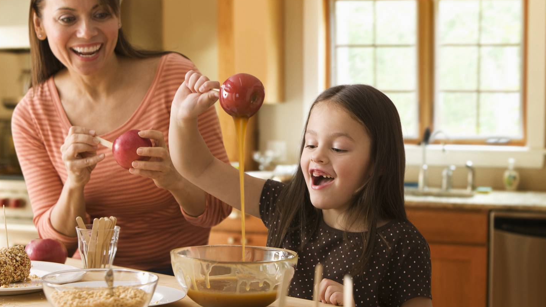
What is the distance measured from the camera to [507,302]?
2.97 metres

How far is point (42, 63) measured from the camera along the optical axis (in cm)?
183

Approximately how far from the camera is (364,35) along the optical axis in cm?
399

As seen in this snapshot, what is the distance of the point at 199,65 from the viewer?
3.42 m

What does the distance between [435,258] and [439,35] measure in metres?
1.48

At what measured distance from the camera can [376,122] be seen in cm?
149

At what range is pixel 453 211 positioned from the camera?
3029 mm

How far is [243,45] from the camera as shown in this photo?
342cm

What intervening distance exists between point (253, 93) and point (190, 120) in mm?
187

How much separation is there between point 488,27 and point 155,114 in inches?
107

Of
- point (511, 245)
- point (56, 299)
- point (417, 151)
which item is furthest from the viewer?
point (417, 151)

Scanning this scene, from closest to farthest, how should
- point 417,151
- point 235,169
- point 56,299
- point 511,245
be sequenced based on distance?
point 56,299 < point 235,169 < point 511,245 < point 417,151

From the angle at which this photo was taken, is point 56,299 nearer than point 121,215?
Yes

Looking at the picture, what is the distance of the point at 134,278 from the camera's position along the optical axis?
1004mm

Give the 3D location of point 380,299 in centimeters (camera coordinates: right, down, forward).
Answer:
(24, 33, 139)

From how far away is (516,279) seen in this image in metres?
2.95

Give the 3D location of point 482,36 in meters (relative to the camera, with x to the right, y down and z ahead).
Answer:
(1.28, -0.71, 3.79)

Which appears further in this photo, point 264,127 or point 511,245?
point 264,127

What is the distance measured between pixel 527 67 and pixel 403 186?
241 cm

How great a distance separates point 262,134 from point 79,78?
235cm

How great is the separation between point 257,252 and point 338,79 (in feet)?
9.98

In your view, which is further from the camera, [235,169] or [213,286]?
[235,169]

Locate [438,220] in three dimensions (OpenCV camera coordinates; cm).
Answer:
(81, 33, 305)
